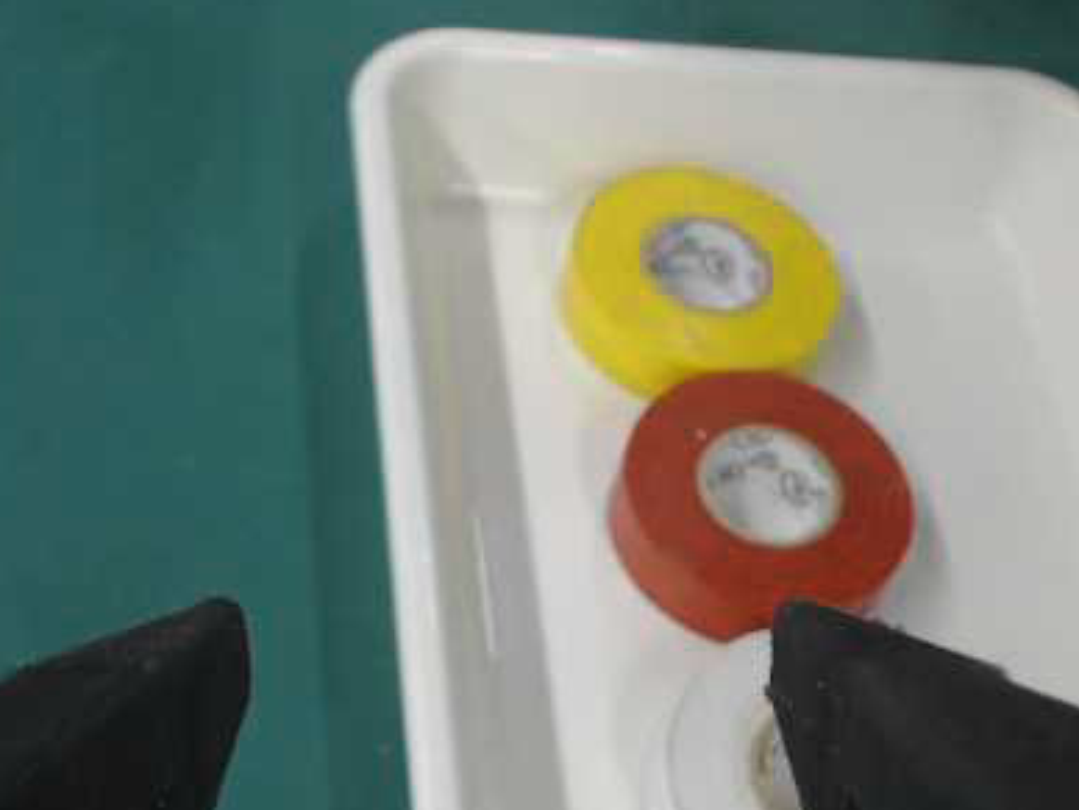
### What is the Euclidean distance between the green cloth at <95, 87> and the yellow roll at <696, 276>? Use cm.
17.4 cm

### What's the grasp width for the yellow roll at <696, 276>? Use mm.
75 mm

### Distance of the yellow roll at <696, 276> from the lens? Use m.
0.478 m

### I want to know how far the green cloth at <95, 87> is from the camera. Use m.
0.498 m

